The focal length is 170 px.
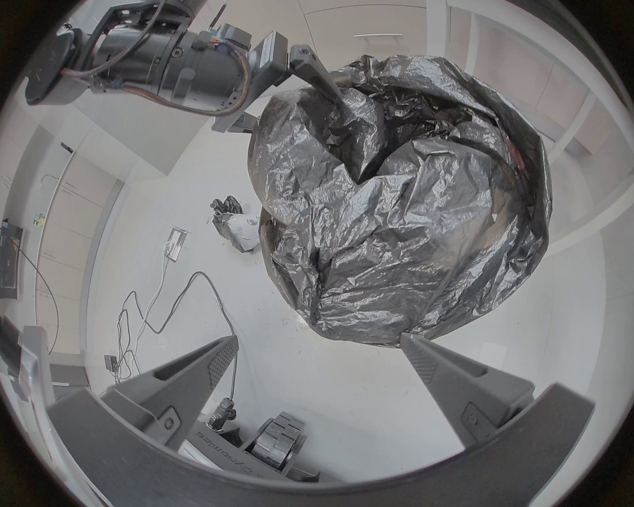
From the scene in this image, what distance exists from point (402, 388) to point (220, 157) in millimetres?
912

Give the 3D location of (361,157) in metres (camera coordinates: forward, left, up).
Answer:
(0.154, -0.045, 0.096)

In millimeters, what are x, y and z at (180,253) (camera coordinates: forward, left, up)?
(493, 469, 2)

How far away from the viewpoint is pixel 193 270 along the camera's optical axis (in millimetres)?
451

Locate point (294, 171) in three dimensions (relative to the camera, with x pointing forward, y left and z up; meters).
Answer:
(0.113, 0.015, 0.058)

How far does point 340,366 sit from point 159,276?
0.69 m

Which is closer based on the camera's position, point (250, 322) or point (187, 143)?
point (250, 322)

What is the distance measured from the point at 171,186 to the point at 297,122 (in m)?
0.93

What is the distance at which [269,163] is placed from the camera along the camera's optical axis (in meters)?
0.12

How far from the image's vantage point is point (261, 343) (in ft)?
1.11

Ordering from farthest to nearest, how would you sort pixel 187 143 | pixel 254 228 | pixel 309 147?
1. pixel 187 143
2. pixel 254 228
3. pixel 309 147

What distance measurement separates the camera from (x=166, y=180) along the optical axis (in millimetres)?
711

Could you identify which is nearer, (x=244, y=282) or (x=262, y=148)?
(x=262, y=148)

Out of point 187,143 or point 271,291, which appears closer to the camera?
point 271,291

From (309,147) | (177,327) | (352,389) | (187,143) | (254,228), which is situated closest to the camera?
(309,147)

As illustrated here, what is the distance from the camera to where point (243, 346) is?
34.9 centimetres

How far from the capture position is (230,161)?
0.55 meters

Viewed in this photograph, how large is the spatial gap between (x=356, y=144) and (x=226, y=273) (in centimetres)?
40.9

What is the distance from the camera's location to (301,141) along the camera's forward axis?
109 mm

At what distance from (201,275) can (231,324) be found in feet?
0.59

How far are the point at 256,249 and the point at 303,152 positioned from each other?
328 millimetres

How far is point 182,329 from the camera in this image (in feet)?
1.34

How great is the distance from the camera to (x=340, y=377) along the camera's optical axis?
280mm
